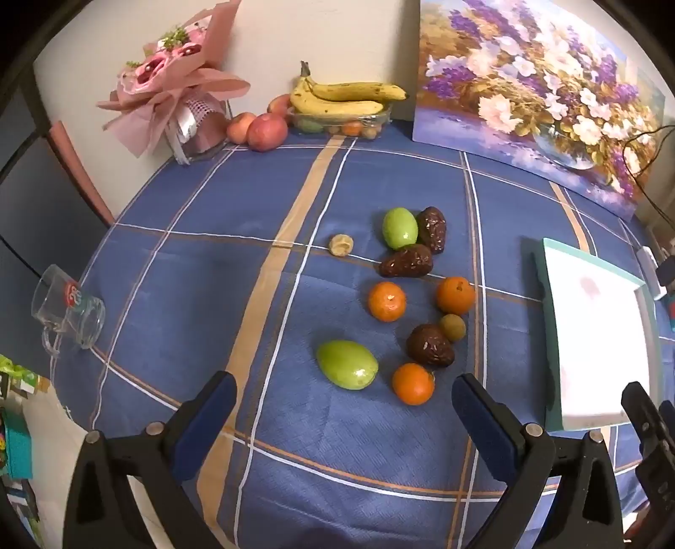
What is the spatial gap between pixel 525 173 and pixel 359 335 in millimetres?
447

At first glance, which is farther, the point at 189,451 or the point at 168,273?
the point at 168,273

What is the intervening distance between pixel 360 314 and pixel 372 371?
2.57 inches

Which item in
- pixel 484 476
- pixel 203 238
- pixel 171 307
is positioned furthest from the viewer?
pixel 203 238

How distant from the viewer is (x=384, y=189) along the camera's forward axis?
0.333 metres

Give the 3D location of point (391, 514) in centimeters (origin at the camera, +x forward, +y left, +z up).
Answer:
(16.0, -4.3, -18.4)

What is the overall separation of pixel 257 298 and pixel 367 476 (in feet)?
0.669

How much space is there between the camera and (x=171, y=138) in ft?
1.091

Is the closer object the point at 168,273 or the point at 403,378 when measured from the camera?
the point at 403,378

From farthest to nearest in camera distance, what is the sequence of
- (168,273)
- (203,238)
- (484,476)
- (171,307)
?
(203,238)
(168,273)
(171,307)
(484,476)

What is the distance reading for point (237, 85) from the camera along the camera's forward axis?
277mm

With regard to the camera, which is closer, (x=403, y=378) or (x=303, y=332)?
(x=403, y=378)

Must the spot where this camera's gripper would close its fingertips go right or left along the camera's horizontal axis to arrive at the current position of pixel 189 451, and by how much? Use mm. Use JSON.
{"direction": "left", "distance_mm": 48}

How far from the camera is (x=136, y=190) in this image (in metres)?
0.408

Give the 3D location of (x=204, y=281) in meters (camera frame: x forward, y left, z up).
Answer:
(0.280, 0.164, 0.018)

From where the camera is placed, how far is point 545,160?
0.331 meters

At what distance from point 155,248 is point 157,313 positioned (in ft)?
0.405

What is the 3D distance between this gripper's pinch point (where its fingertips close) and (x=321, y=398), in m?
0.101

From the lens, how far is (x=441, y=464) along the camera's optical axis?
0.586 ft

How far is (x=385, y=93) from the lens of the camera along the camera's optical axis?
1.134 feet

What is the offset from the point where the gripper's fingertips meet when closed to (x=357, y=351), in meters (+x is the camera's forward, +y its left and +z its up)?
(0.076, -0.013, -0.009)

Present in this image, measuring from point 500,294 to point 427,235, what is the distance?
10.8 centimetres

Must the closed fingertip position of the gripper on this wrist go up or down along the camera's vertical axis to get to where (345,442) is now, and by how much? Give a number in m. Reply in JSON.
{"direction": "down", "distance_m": 0.088}

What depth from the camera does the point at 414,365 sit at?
0.656 ft

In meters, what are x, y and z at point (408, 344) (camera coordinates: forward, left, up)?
(0.220, -0.058, -0.042)

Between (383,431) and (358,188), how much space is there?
0.984 ft

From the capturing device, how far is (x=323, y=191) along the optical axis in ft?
1.108
